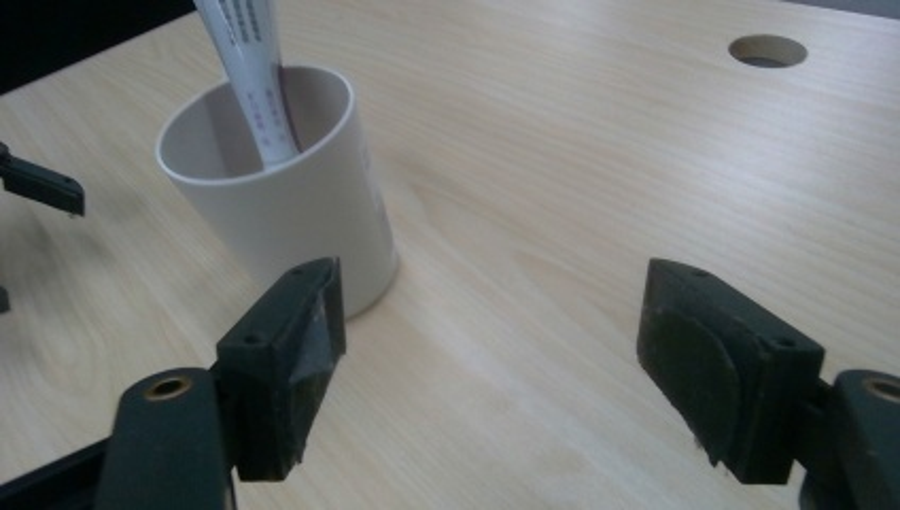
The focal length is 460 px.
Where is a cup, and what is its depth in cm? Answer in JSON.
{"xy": [296, 213], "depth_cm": 16.9}
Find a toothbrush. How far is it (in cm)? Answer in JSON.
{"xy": [251, 26], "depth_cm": 16.3}
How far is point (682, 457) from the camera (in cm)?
17.1
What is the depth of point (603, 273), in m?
0.23
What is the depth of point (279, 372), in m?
0.07
